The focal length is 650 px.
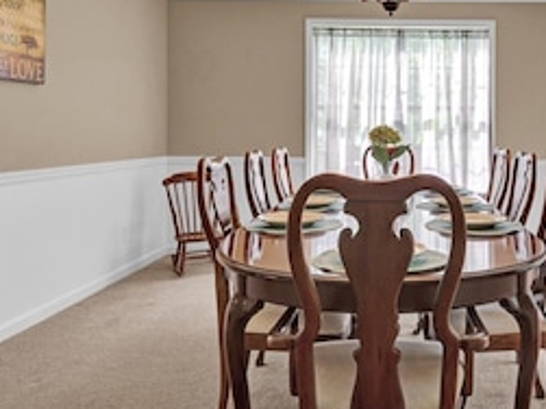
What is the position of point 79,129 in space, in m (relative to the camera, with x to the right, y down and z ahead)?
(-1.26, -0.53, 4.70)

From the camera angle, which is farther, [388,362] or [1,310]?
[1,310]

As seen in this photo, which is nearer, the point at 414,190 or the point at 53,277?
the point at 414,190

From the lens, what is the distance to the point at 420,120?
583 centimetres

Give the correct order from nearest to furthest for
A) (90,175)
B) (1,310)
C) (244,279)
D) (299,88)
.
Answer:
1. (244,279)
2. (1,310)
3. (90,175)
4. (299,88)

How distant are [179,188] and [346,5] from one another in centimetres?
220

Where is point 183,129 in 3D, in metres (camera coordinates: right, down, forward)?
(-0.78, -0.71, 6.23)

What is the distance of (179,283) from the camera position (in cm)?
510

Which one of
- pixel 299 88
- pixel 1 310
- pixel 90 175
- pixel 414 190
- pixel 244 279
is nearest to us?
pixel 414 190

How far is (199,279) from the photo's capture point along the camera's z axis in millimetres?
5219

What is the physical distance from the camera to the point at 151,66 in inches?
229

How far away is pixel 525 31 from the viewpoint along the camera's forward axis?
18.2 ft

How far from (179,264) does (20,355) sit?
177 centimetres

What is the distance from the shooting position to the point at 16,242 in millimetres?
4039

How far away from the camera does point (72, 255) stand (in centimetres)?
467

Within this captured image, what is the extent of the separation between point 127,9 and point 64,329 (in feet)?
8.38

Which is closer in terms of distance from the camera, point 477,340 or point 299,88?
point 477,340

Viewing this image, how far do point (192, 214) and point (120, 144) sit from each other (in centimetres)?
87

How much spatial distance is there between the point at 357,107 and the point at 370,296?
4.50 metres

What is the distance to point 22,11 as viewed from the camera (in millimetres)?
3961

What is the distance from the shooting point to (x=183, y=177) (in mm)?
5361

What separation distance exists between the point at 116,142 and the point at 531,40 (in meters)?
3.66

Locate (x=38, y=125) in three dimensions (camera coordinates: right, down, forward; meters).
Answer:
(-1.36, -0.50, 4.22)
